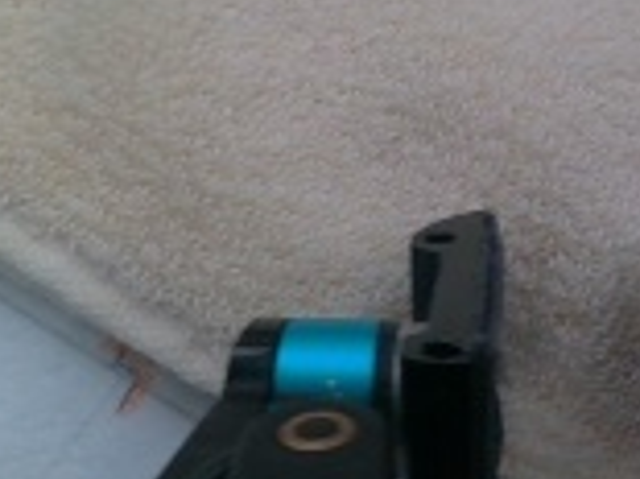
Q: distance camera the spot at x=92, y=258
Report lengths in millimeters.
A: About 129 mm.
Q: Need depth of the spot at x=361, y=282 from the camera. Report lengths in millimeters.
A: Approximately 113 mm.
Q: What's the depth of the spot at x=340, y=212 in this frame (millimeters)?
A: It's 127 mm away.
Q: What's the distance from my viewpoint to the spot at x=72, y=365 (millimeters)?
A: I'd say 121 mm.
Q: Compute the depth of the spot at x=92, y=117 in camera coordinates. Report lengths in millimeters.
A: The spot at x=92, y=117 sits about 140 mm away.
